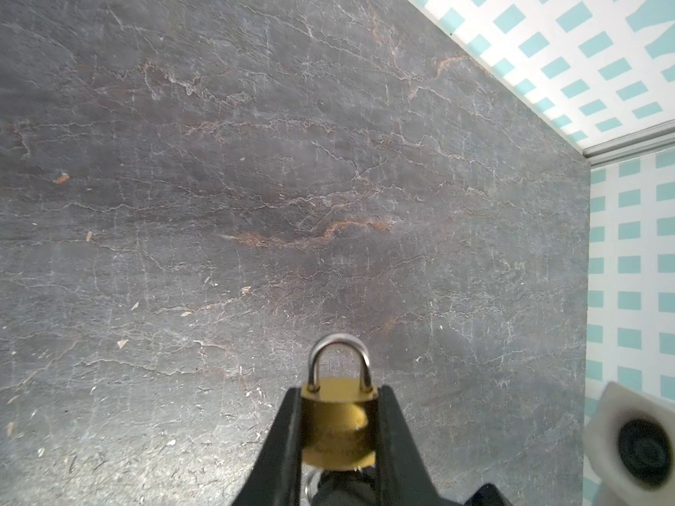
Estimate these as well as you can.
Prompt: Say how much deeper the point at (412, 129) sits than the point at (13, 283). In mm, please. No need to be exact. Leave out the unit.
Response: 165

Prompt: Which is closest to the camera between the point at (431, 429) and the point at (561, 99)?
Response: point at (431, 429)

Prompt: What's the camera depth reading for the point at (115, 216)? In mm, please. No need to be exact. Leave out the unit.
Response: 199

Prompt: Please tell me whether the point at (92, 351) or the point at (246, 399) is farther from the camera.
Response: point at (246, 399)

